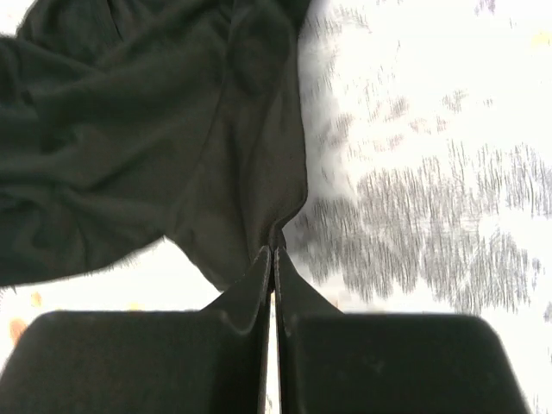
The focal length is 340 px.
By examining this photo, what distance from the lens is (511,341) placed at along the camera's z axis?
193mm

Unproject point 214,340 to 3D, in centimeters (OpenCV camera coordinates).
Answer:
(-0.6, 1.3, 3.5)

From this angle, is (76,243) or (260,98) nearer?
(260,98)

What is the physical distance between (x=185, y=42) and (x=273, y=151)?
0.352 ft

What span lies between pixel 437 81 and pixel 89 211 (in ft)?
0.938

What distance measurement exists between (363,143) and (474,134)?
61 millimetres

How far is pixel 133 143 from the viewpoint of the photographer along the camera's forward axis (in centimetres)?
27.0

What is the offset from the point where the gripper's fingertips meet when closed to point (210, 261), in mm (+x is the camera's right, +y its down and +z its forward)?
(-47, 18, 99)

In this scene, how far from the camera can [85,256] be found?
315 mm

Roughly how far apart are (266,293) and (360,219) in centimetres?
13.5

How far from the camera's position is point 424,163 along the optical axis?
0.199m

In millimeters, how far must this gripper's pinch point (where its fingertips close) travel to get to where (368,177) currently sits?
96

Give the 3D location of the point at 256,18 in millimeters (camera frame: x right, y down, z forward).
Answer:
(-13, -123, 215)

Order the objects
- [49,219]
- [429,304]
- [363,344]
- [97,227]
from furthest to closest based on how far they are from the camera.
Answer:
[49,219]
[97,227]
[429,304]
[363,344]

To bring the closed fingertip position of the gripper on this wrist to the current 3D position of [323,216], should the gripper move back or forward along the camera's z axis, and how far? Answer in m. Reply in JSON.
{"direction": "forward", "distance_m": 0.077}

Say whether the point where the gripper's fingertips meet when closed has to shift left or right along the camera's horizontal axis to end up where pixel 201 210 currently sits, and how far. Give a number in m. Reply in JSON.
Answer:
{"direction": "left", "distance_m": 0.054}

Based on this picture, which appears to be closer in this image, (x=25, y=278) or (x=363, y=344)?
(x=363, y=344)

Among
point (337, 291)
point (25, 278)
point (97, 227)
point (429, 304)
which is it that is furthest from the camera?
point (25, 278)

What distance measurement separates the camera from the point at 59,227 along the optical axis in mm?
321

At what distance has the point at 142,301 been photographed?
0.298 metres

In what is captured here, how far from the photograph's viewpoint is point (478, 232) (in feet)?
0.632

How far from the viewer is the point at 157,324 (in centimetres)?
3.3

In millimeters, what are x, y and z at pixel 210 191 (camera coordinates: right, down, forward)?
(-47, -14, 245)

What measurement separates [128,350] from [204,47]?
242mm

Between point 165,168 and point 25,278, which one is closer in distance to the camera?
point 165,168

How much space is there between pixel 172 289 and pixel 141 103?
151mm

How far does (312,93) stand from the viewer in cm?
22.0
